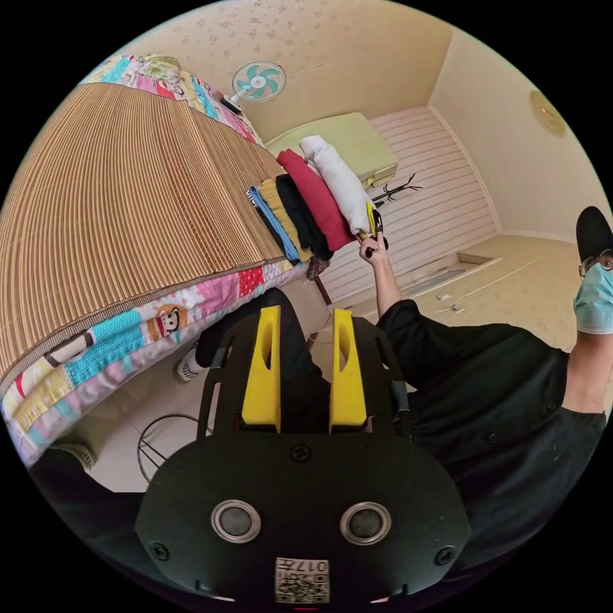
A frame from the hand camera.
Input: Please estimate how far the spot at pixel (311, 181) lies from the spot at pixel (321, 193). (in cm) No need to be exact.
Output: Approx. 6 centimetres
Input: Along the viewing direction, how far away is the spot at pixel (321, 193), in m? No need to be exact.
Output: Approx. 0.63 metres
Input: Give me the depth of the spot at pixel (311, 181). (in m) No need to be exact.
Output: Approx. 0.61 metres
